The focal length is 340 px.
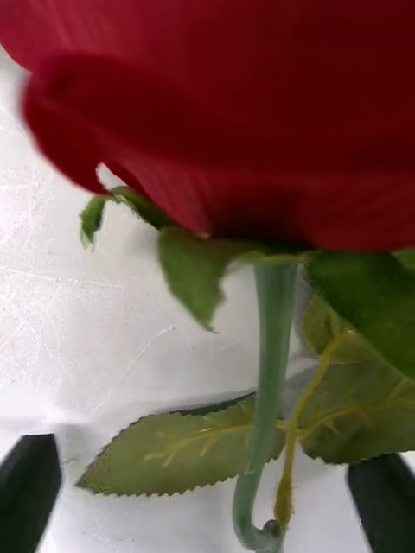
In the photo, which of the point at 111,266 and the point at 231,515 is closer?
the point at 111,266

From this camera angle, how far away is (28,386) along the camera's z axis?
107mm

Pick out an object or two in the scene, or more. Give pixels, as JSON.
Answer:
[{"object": "big red bloom", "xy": [243, 113]}]

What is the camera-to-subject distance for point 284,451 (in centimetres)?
10.9

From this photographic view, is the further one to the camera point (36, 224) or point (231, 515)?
point (231, 515)

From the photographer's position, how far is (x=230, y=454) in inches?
4.22

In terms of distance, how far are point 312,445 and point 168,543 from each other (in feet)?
0.232

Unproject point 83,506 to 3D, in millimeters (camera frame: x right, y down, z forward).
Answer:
(-44, 83, 121)

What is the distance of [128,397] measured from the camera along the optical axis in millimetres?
107

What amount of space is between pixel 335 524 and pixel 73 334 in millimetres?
114

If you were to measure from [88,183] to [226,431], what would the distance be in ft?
0.274

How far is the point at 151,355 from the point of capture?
10.3cm

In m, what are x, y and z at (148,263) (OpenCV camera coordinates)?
(-0.016, -0.004, 0.095)

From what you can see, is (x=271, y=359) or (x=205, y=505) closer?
(x=271, y=359)

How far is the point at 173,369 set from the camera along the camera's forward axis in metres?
0.104

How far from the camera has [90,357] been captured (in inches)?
4.08

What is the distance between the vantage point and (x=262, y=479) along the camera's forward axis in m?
0.112
